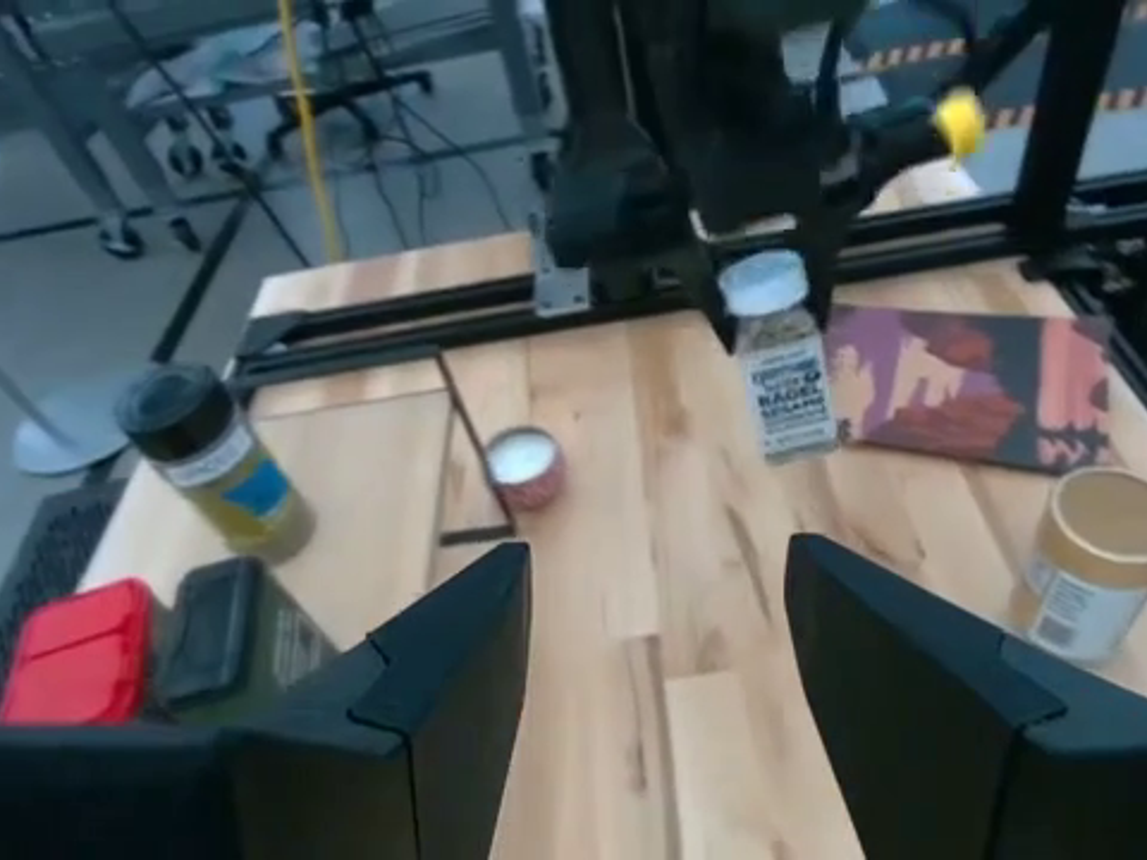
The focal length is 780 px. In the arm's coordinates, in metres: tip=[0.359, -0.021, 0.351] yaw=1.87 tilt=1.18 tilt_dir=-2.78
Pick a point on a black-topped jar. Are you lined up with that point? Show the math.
Black-topped jar: at (180, 416)
Going straight down, the gripper lands: below the picture
Error right in the picture ≈ -0.206 m
Error up in the picture ≈ 0.178 m
Picture right, in the arm's axes = (cos(yaw), sin(yaw)) = (cos(1.87), sin(1.87)) = (-0.295, 0.956)
Picture up, in the arm's axes = (-sin(yaw), cos(yaw)) = (-0.956, -0.295)
Move = error right · picture right + error up · picture up = -0.206 · (-0.295, 0.956) + 0.178 · (-0.956, -0.295) = (-0.109, -0.249) m
Goal = tip + move = (0.359, -0.021) + (-0.109, -0.249) = (0.250, -0.270) m
Length of the move = √((-0.109)² + (-0.249)²) = 0.272 m
Lined up (within 0.02 m)? 0.272 ≥ 0.02, so no
